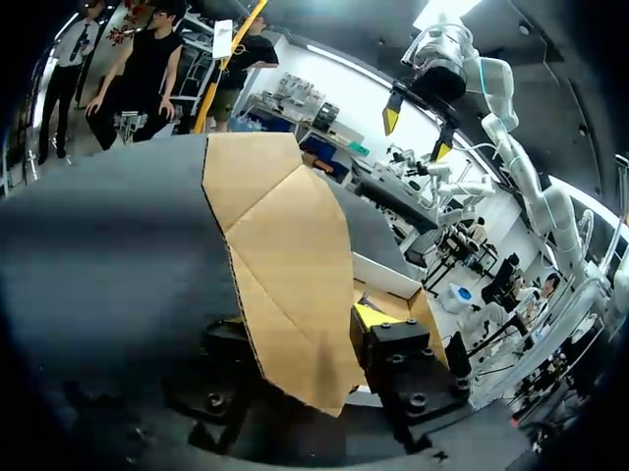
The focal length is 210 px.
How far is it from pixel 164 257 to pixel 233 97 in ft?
7.709

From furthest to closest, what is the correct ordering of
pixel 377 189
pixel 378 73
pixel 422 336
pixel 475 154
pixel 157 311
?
pixel 475 154 > pixel 378 73 > pixel 377 189 > pixel 157 311 > pixel 422 336

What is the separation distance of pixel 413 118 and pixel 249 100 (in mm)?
3787

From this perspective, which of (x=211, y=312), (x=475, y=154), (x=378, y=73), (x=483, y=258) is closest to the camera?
(x=211, y=312)

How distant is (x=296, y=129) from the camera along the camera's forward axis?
4120mm

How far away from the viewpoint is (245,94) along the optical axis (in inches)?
141.99

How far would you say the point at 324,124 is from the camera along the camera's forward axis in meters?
4.021

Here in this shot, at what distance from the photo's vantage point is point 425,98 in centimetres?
25.5

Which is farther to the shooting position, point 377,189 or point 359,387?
point 377,189

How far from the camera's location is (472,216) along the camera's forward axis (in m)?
1.450

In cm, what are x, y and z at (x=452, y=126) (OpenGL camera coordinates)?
(22.9, 17.6, -26.0)

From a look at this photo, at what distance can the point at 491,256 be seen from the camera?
4455 millimetres

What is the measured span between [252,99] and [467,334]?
5.696m

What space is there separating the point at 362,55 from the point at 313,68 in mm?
1208

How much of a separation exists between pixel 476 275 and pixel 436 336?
6201 mm

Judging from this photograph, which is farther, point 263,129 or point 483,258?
point 483,258

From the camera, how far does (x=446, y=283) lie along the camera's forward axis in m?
2.765

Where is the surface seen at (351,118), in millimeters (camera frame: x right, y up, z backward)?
(803, 2573, -4206)

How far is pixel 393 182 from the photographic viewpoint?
2060 mm

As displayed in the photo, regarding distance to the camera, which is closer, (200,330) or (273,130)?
(200,330)

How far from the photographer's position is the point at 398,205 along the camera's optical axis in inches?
52.81

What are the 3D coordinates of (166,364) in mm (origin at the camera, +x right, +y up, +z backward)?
(-109, -98, -97)

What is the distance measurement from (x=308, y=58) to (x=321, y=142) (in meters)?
2.284
